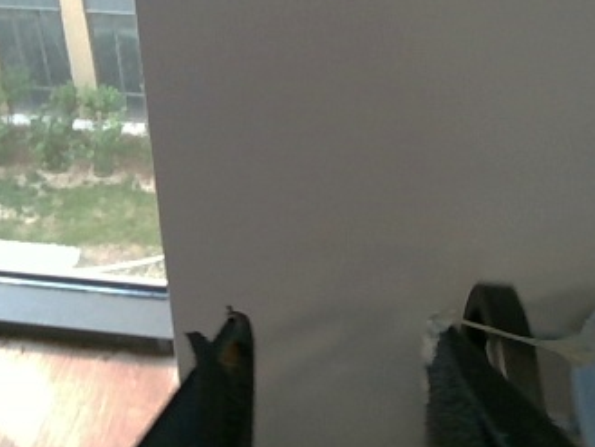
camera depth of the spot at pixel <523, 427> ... 74 mm
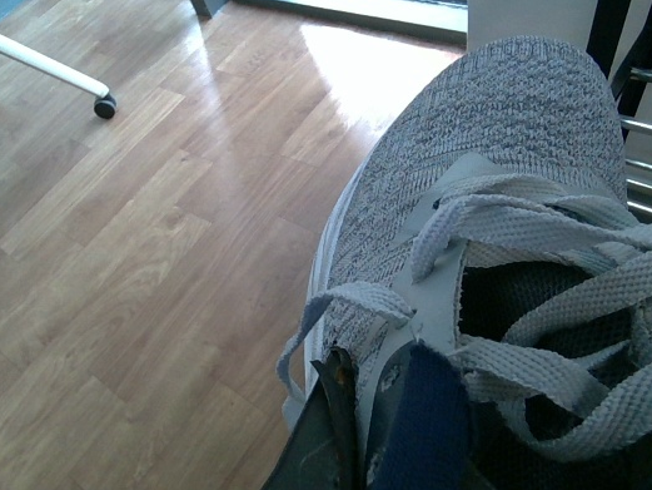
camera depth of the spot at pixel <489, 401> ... 87 mm
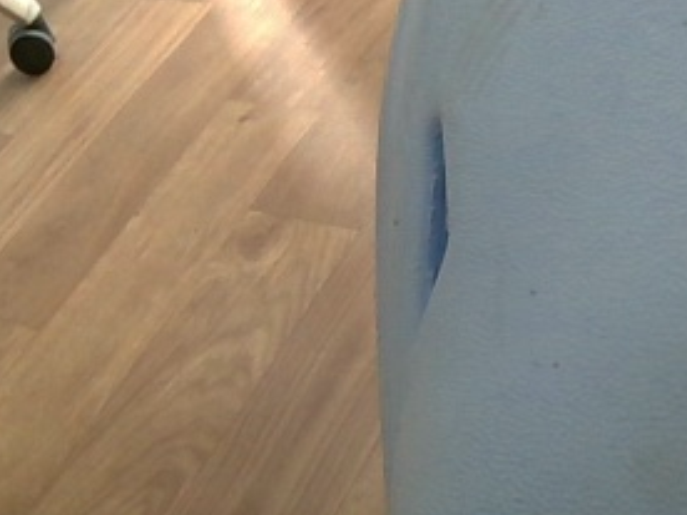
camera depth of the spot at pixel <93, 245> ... 898 mm
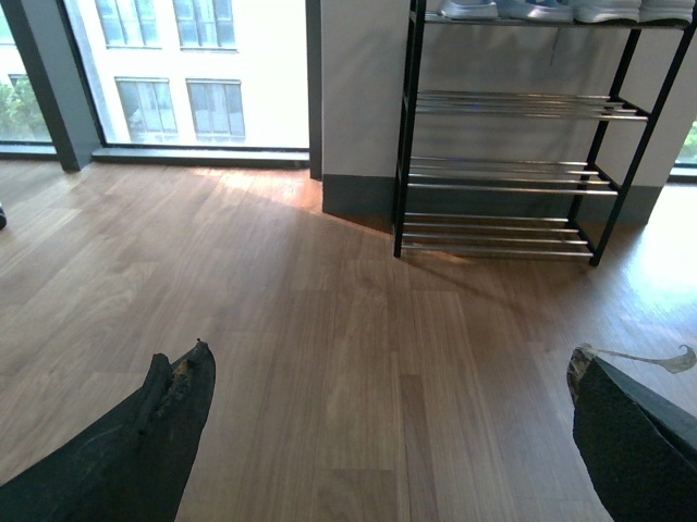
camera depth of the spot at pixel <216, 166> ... 1663 mm
